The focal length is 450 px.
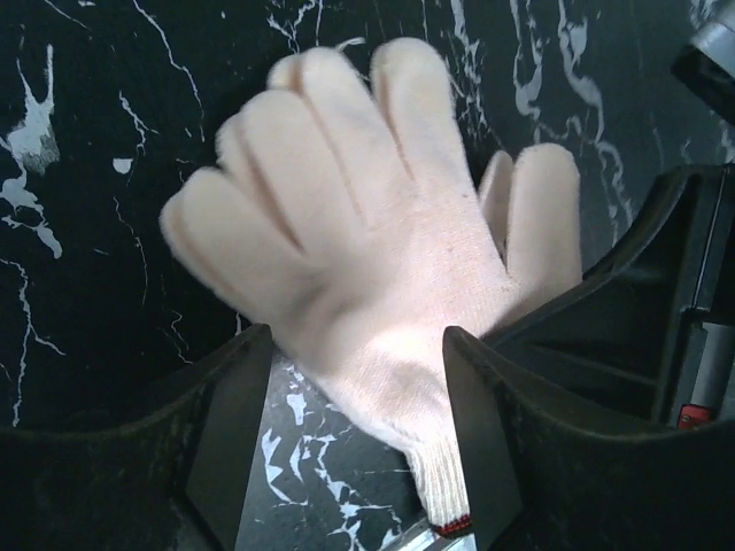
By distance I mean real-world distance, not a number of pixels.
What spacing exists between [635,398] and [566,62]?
174 millimetres

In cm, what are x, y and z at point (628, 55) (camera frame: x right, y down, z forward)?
(15.7, -13.0, 25.8)

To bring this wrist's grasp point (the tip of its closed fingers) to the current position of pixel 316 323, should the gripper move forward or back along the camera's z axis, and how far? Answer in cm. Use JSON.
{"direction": "forward", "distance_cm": 1.9}

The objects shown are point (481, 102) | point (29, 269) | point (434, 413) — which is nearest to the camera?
point (29, 269)

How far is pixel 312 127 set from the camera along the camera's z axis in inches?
6.31

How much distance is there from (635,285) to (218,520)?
0.518ft

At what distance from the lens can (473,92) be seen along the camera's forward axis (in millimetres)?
210

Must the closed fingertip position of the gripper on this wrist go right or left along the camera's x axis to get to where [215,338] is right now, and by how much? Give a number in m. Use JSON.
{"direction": "left", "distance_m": 0.053}

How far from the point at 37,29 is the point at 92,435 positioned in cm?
14.1

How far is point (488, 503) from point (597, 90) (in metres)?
0.242

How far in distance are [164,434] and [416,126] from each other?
150mm

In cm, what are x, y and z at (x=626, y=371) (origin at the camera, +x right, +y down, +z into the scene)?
(10.0, 3.4, 16.6)

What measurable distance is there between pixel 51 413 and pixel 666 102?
0.358 m

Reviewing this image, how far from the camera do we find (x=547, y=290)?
0.636 ft

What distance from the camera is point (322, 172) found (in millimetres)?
163

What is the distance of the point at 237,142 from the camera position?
6.00 inches

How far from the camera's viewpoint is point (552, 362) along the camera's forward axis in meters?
0.186

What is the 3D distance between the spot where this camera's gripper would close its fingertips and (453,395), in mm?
37

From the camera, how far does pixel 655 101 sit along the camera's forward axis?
0.896 feet

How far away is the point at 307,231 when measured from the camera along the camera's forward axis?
163 mm

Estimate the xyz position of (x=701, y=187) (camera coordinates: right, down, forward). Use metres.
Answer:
(0.111, -0.030, 0.145)

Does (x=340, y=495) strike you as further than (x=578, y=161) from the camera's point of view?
No

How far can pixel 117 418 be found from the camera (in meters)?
0.071

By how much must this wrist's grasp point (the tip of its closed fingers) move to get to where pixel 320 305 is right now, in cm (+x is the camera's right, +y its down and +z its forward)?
(-1.3, -0.9, 2.0)

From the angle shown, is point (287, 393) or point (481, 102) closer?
point (287, 393)

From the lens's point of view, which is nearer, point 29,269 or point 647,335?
point 29,269

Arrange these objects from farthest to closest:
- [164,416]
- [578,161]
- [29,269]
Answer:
[578,161]
[29,269]
[164,416]
